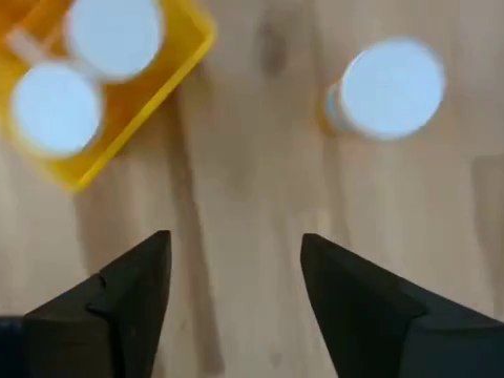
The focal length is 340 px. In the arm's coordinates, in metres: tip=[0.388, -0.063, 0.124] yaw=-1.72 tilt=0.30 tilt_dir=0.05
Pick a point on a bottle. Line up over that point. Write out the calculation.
Bottle: pixel (387, 89)
Where the gripper would land: (237, 210)
Error right in the picture ~ 0.070 m
Error up in the picture ~ 0.064 m
Picture right, in the arm's axes = (cos(yaw), sin(yaw)) = (cos(-1.72), sin(-1.72)) = (-0.149, -0.989)
Picture up, in the arm's axes = (-sin(yaw), cos(yaw)) = (0.989, -0.149)
Move = error right * picture right + error up * picture up = 0.070 * (-0.149, -0.989) + 0.064 * (0.989, -0.149) = (0.053, -0.079) m
Target = tip + move = (0.388, -0.063) + (0.053, -0.079) = (0.441, -0.142) m
Distance to move = sqrt(0.053**2 + (-0.079)**2) = 0.095 m
Lined up to begin with (within 0.02 m)? 0.095 >= 0.02, so no
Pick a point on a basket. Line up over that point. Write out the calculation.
Basket: pixel (116, 116)
Where the gripper would land: (237, 210)
Error right in the picture ~ -0.064 m
Error up in the picture ~ 0.056 m
Picture right, in the arm's axes = (cos(yaw), sin(yaw)) = (cos(-1.72), sin(-1.72)) = (-0.149, -0.989)
Picture up, in the arm's axes = (-sin(yaw), cos(yaw)) = (0.989, -0.149)
Move = error right * picture right + error up * picture up = -0.064 * (-0.149, -0.989) + 0.056 * (0.989, -0.149) = (0.065, 0.055) m
Target = tip + move = (0.388, -0.063) + (0.065, 0.055) = (0.453, -0.008) m
Distance to move = sqrt(0.065**2 + 0.055**2) = 0.085 m
Lined up to begin with (within 0.02 m)? 0.085 >= 0.02, so no
